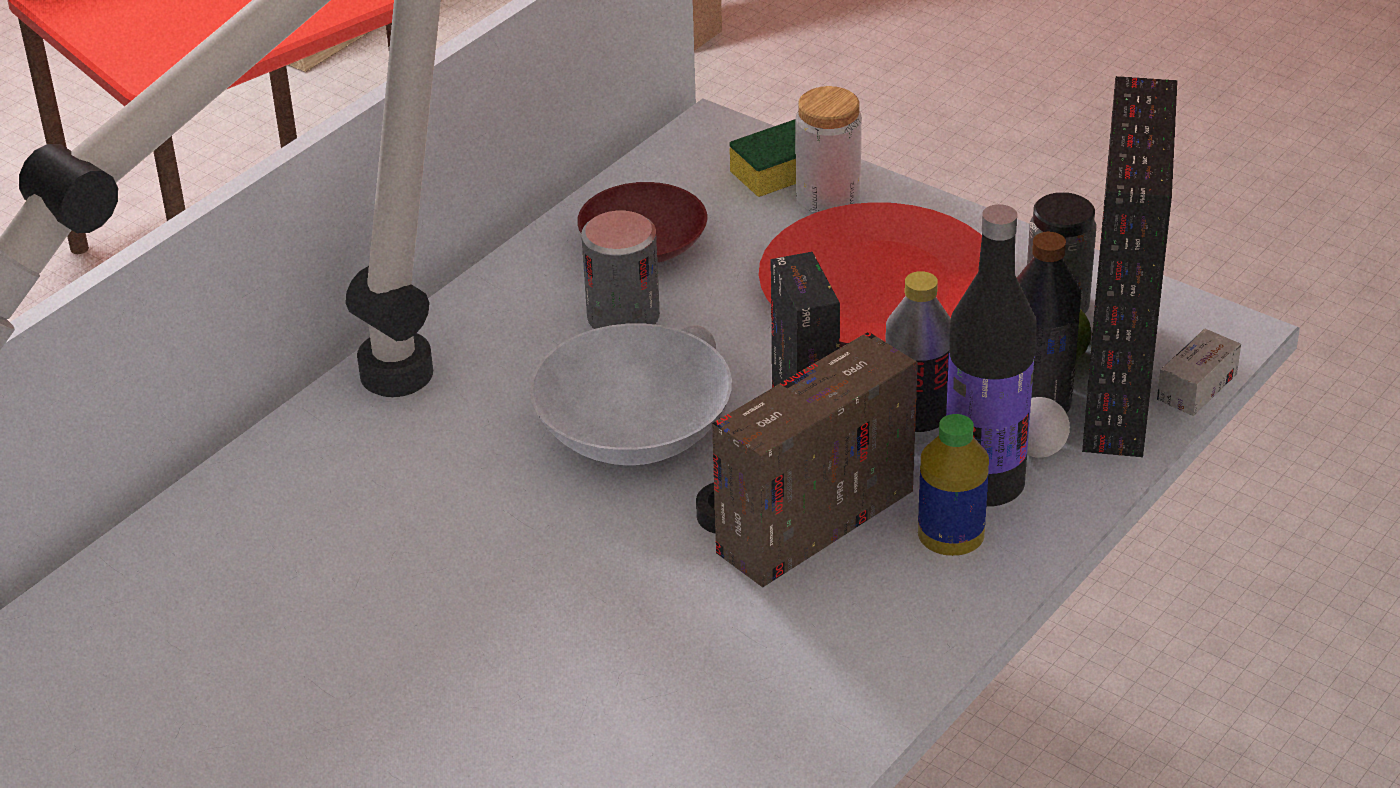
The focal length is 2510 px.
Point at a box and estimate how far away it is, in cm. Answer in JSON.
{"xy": [1198, 372], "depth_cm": 239.8}
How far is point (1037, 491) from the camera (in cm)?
232.9
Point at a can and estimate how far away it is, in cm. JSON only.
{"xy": [620, 269], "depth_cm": 247.0}
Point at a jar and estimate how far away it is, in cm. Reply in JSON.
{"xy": [828, 148], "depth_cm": 262.7}
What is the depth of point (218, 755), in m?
2.097
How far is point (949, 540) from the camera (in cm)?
225.3
